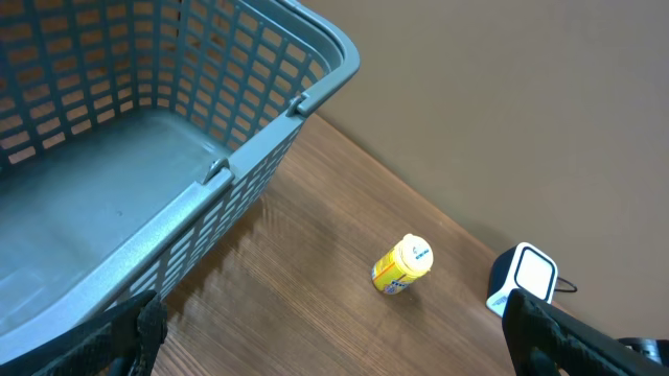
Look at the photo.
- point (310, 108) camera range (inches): 10.8
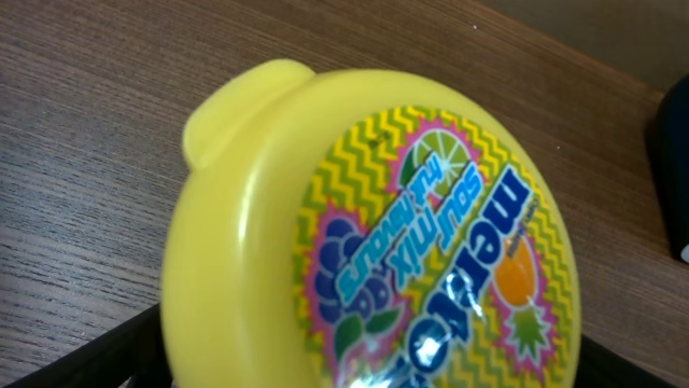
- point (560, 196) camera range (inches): 7.4
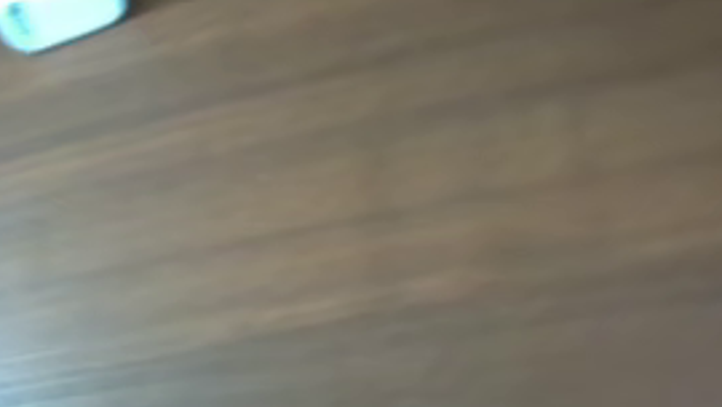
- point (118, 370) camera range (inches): 18.3
